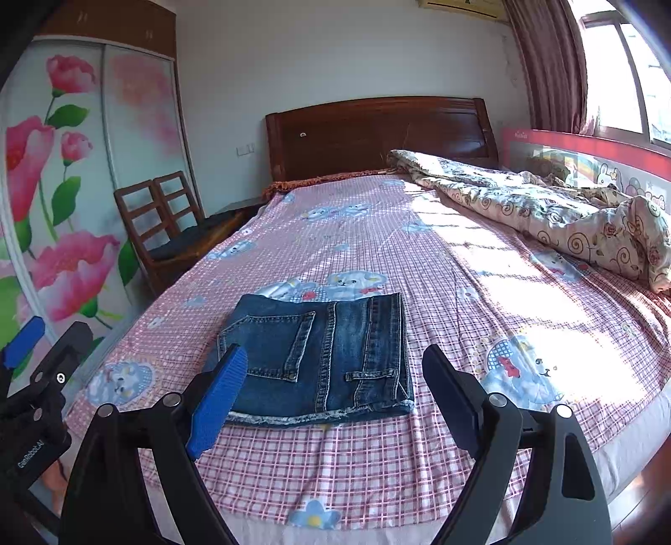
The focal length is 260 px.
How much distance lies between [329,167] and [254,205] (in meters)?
0.614

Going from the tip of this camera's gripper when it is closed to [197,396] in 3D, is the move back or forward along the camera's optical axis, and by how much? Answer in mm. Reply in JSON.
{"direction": "back", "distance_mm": 54}

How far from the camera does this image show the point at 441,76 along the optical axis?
1478 millimetres

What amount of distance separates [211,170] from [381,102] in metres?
1.509

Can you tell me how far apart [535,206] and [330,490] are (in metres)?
0.818

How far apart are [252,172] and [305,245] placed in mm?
1531

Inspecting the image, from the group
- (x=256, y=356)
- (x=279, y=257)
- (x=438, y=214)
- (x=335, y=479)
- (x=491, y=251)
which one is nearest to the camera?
(x=335, y=479)

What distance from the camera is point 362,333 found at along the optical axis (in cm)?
33.5

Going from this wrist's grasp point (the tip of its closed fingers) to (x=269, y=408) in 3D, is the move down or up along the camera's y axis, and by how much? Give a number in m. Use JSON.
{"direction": "down", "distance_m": 0.102}

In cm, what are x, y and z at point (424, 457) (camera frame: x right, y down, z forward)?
(8.6, 17.3, 20.1)

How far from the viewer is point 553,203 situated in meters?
0.553

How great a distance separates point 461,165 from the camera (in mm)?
1273

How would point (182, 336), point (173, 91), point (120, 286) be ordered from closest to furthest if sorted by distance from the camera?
point (182, 336) < point (120, 286) < point (173, 91)

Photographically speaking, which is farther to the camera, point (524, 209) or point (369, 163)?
point (369, 163)

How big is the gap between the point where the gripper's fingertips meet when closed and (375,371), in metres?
0.174

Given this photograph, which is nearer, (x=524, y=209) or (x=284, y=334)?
(x=284, y=334)

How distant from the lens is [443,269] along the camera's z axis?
20.64 inches

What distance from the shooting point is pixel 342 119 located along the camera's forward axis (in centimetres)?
166.8

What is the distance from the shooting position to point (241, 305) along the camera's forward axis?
16.17 inches

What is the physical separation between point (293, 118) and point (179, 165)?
1.029 m

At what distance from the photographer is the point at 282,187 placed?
146.3 centimetres

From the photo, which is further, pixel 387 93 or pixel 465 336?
pixel 387 93

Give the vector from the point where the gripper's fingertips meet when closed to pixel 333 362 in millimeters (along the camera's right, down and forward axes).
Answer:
(-5, 61, 171)

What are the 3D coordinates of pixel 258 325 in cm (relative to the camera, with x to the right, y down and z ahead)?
(-11.7, 6.8, 37.5)

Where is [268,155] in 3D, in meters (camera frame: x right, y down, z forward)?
(-0.542, -1.005, 1.864)

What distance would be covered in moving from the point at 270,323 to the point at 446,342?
25.9 cm

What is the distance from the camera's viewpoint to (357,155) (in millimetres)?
1757
